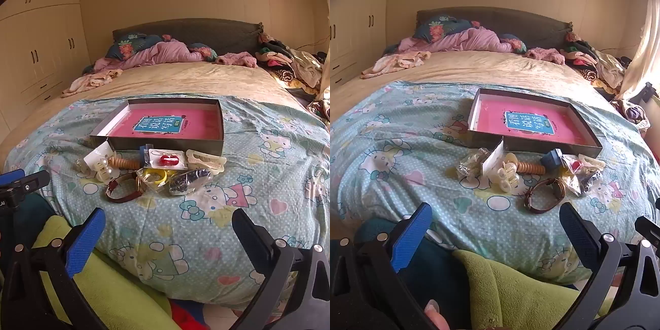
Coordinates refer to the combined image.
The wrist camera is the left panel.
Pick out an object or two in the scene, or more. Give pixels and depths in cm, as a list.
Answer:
- pale green cartoon-cat quilt (259, 203): 20.9 cm
- shallow grey cardboard box (170, 146): 29.9 cm
- cream comb-like hair clip (206, 157): 27.2 cm
- brown leather-strap wristwatch (123, 189): 27.1 cm
- red charm (168, 159): 25.5 cm

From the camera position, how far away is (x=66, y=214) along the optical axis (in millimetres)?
256

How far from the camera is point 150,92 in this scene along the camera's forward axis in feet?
2.062

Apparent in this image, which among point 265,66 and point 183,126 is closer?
point 183,126

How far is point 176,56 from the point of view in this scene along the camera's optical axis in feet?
4.208

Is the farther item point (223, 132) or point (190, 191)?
point (223, 132)

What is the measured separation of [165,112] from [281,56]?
159.7 cm

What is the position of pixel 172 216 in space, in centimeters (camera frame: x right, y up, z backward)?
(1.1, -7.7, -22.4)

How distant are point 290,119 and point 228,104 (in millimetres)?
239

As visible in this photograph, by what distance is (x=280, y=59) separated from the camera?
0.962m

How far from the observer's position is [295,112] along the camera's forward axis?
15.53 inches

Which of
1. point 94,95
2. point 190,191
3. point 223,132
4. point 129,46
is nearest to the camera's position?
point 190,191

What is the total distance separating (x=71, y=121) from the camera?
0.503 meters

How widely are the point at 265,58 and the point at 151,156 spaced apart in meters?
1.758

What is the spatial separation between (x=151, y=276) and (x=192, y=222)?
4.47 inches

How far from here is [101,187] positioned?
27.7 centimetres

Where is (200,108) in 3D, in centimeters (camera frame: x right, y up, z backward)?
(10.6, 17.3, -44.8)

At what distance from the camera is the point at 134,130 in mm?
390
